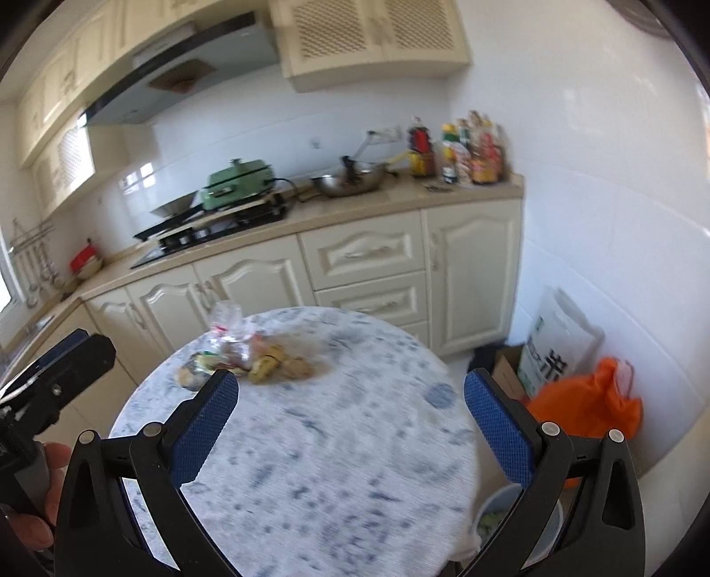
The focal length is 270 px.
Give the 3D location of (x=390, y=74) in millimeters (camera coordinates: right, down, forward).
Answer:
(194, -998, 962)

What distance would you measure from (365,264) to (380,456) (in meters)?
0.711

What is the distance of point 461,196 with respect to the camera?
2.649 ft

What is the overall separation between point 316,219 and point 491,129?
28.70 inches

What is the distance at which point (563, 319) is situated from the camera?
0.603m

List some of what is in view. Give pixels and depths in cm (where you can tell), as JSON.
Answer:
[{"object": "cardboard box", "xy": [506, 364], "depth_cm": 87.5}, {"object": "blue-grey bin", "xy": [550, 528]}, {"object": "white printed sack", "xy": [559, 351], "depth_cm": 61.5}, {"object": "orange bag", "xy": [590, 404]}]

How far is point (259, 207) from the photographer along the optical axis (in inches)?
42.01

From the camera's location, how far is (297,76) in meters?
0.797

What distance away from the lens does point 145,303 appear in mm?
931

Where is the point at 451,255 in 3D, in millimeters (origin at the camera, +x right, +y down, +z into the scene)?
(365, -128, 914)

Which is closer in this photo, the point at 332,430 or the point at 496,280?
the point at 332,430

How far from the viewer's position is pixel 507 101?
0.679 metres

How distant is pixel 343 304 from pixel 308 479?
761 mm

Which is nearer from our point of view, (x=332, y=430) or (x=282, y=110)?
(x=332, y=430)

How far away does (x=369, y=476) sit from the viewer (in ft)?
0.765

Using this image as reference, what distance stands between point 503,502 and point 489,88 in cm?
140.2

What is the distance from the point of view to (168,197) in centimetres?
124.3

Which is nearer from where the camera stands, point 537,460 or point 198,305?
point 537,460
